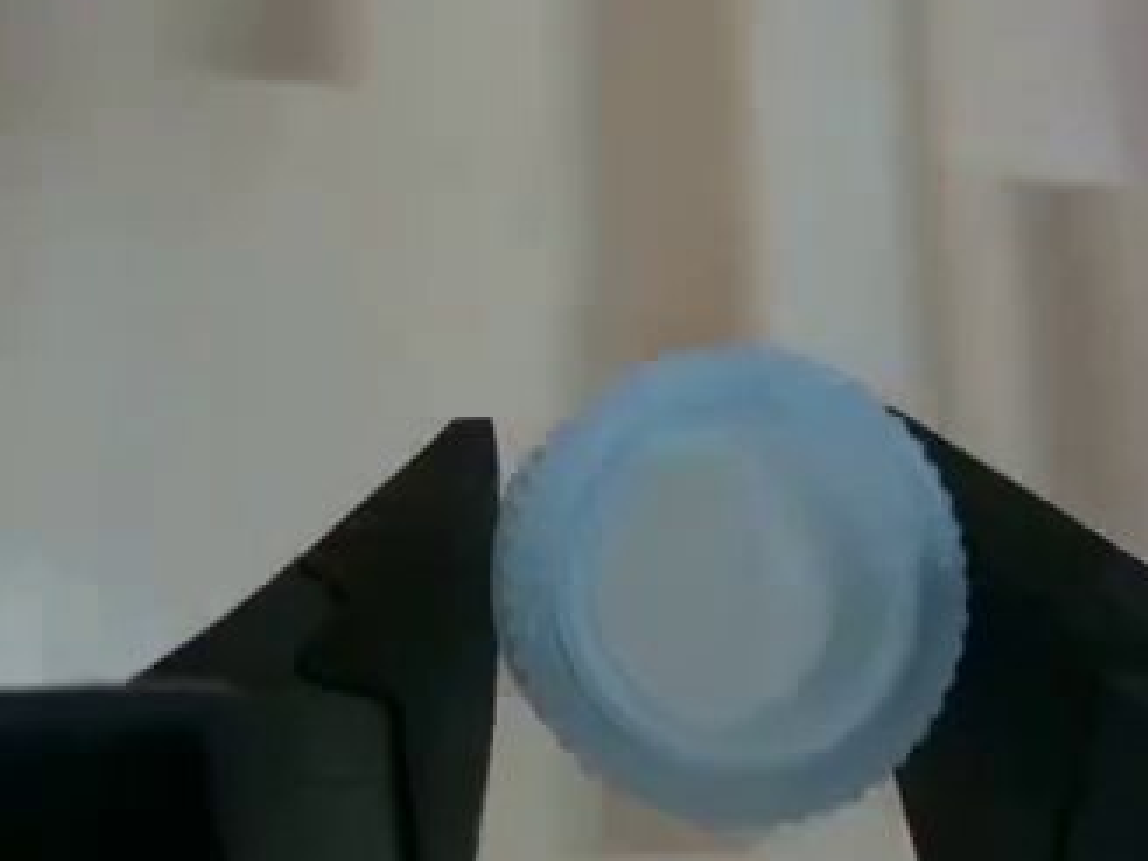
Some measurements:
Before I do anything, I need to know how wide the ribbed round cap is. Answer in m. Tell me briefly. -> Probably around 0.031 m.
distance camera the ribbed round cap
Answer in m. Tell me briefly. -> 0.074 m or so.
